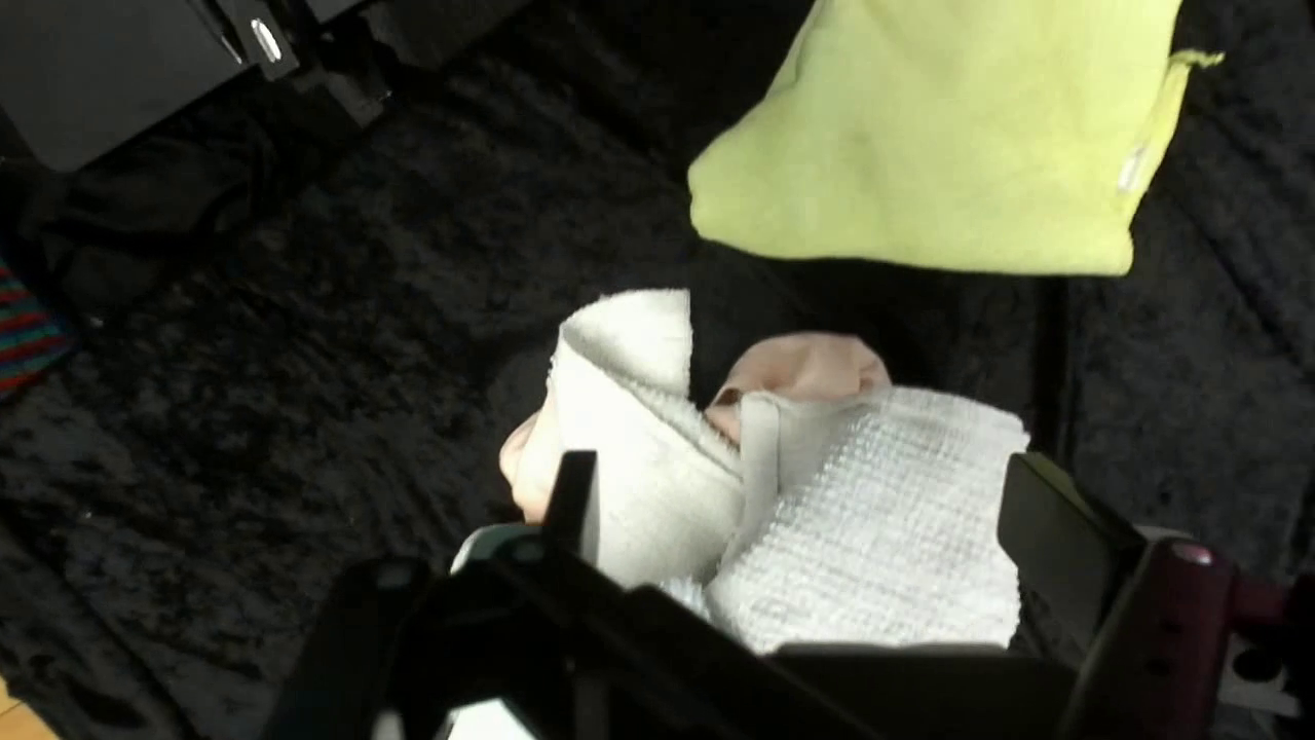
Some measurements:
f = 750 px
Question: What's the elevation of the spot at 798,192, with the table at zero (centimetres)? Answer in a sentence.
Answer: Measured up from the table, the spot at 798,192 is at 5.6 cm.

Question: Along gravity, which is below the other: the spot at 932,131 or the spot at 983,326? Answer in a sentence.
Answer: Of the spot at 932,131 and the spot at 983,326, the spot at 983,326 is lower.

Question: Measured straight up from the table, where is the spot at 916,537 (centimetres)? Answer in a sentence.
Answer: Relative to the table, the height of the spot at 916,537 is 10.8 cm.

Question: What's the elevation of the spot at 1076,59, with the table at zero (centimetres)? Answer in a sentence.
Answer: Relative to the table, the height of the spot at 1076,59 is 1.8 cm.

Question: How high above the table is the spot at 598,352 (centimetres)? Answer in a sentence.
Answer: Relative to the table, the height of the spot at 598,352 is 2.0 cm.

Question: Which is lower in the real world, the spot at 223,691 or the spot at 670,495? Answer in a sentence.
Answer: The one that's lower is the spot at 223,691.

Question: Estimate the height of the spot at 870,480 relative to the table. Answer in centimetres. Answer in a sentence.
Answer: The spot at 870,480 is 9.7 cm above the table.

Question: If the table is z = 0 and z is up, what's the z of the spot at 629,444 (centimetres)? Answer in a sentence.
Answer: Measured up from the table, the spot at 629,444 is at 4.2 cm.

